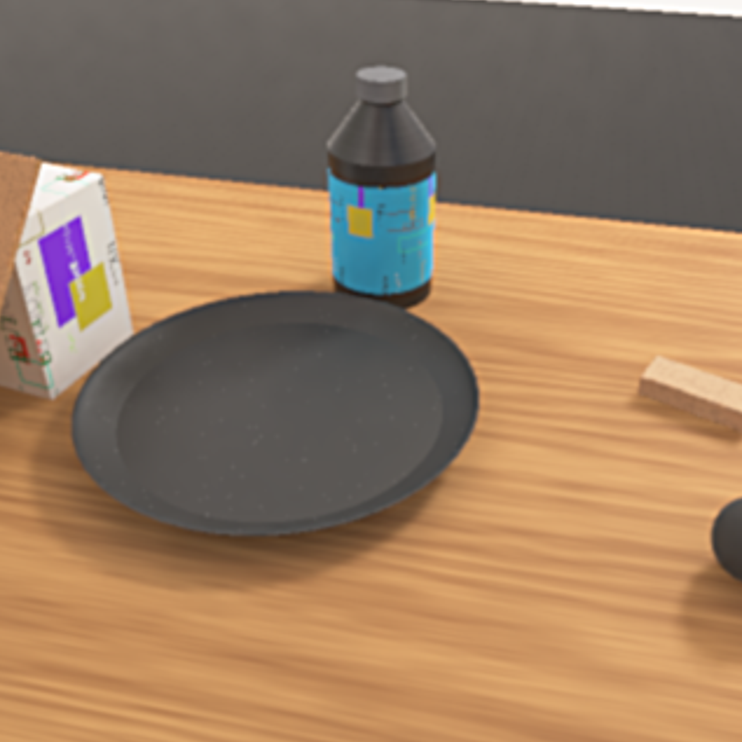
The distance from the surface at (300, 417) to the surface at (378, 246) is 5.3 in.
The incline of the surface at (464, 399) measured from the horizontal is 34°.
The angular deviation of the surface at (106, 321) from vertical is 0°.
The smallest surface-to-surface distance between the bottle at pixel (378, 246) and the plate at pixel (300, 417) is 0.4 in.
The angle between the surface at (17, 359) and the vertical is 0°.
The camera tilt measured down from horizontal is 35°.
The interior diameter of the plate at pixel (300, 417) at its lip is 8.6 in.
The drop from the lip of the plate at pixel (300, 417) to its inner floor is 0.5 in.
